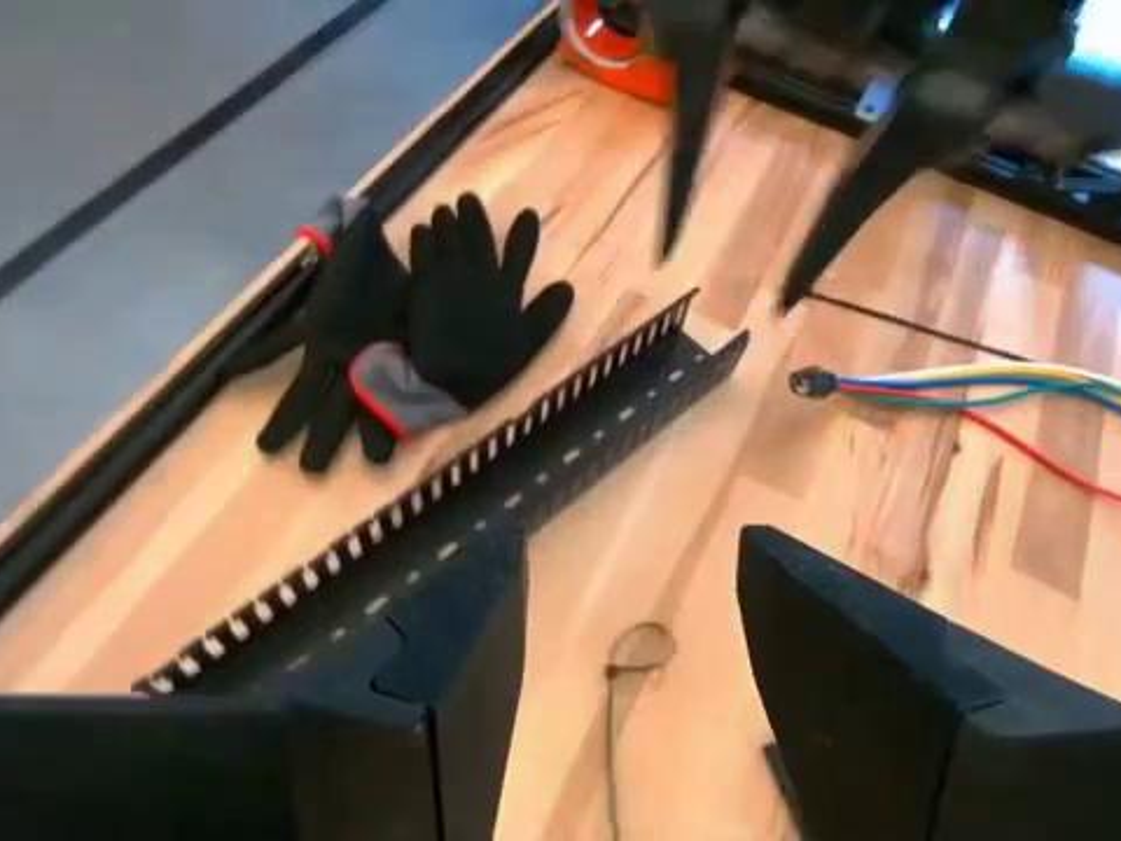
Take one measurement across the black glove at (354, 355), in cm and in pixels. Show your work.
True size ≈ 13.9 cm
Opposite edges: (273, 452), (407, 293)
Size in the image = sqrt((407 - 273)^2 + (452 - 293)^2) = 208 px
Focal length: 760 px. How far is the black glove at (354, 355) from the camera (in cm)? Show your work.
Depth = focal length * true size / size in the image = 760 * 13.9 / 208 = 50.8 cm
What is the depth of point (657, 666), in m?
0.43
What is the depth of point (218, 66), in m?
2.18
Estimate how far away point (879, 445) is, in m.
0.52
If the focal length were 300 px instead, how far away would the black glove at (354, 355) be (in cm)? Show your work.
Depth = focal length * true size / size in the image = 300 * 13.9 / 208 = 20.0 cm
